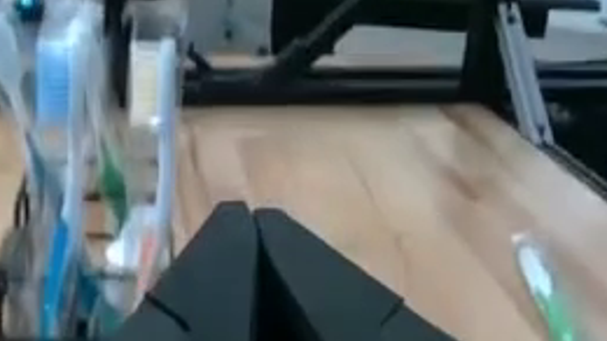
If I'm looking through this camera, how far away is the point at <437, 276>, in mm? A rough figure will do.
Its depth is about 518 millimetres.

Next: the point at <540, 246> or the point at <309, 38>, which is closer to the camera?
It's the point at <540, 246>.

Camera-wise, the point at <395, 246> or the point at <388, 68>, which is closer?
The point at <395, 246>, it seems.

Find the distance between the point at <5, 152> and the camera. Report lengths in mm. A rough figure will do.
Roughly 619 millimetres.

Find out if the point at <211, 192> is farther than 920 millimetres from the camera
(yes/no)
no

